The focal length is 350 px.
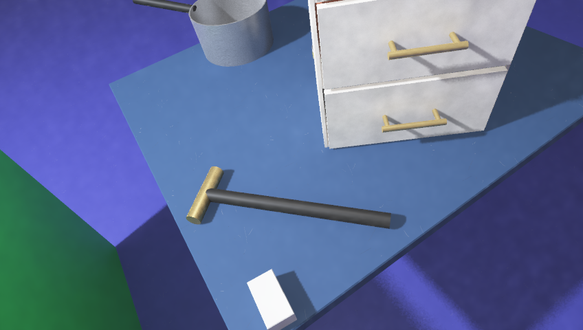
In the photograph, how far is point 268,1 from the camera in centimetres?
243.3

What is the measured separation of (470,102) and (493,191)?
812 millimetres

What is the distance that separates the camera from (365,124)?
619 millimetres

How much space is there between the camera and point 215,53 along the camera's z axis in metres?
0.883

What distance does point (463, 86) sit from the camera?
1.843ft

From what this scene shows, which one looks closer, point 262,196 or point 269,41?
point 262,196

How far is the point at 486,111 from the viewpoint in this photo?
23.82 inches

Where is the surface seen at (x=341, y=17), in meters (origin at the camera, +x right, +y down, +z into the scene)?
(0.067, -0.197, 0.465)

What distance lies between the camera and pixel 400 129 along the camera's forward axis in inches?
22.92

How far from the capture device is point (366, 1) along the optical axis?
45.0 cm

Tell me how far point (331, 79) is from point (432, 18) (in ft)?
0.525

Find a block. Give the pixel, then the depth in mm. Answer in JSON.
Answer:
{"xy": [271, 301], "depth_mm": 476}

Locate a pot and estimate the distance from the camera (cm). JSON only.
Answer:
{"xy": [229, 37], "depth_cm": 83.7}

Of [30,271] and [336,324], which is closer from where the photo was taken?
[30,271]

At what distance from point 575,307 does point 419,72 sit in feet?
3.053

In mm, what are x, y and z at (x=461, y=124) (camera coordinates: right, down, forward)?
(307, -74, 626)

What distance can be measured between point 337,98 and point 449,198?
0.246 meters

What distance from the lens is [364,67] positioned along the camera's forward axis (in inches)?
20.77

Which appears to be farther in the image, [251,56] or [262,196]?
[251,56]

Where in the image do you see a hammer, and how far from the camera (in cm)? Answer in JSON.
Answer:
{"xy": [278, 205], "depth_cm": 58.2}
